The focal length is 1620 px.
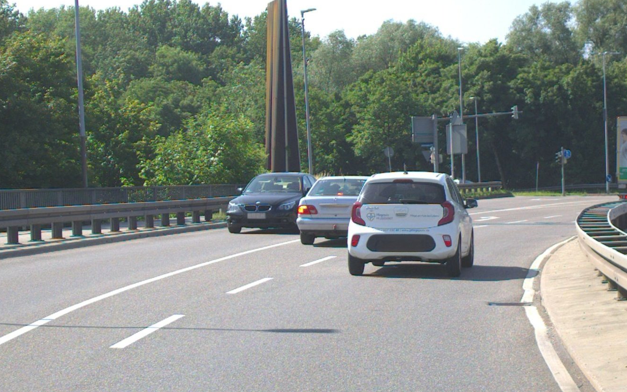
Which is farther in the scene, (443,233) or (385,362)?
(443,233)

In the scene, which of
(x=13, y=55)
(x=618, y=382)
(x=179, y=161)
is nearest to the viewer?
(x=618, y=382)

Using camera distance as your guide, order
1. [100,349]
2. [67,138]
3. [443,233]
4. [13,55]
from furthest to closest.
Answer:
[13,55] > [67,138] > [443,233] > [100,349]

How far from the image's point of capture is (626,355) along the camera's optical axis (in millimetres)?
12802

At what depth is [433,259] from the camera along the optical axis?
873 inches

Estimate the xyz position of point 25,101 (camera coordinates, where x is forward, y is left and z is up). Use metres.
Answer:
(42.74, 7.63, 2.48)

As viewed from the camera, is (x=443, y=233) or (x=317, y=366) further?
(x=443, y=233)

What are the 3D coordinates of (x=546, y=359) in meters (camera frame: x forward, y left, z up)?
(13.29, -1.91, -1.33)

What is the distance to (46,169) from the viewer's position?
4376cm

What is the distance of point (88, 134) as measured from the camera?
154 feet

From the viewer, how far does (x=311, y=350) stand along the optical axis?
14.0 metres

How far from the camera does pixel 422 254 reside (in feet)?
72.8

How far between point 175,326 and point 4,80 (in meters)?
28.5

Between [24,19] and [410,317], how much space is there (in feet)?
109

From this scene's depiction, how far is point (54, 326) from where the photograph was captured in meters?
15.7

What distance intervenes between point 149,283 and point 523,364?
31.7ft

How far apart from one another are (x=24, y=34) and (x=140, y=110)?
10.8 metres

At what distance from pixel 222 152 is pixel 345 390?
44.9 metres

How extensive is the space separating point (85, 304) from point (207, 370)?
239 inches

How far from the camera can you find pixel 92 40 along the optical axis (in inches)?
1732

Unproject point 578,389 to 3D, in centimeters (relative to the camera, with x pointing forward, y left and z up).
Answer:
(1144, -186, -135)

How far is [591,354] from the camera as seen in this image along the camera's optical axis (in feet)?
43.1

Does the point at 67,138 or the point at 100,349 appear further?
the point at 67,138
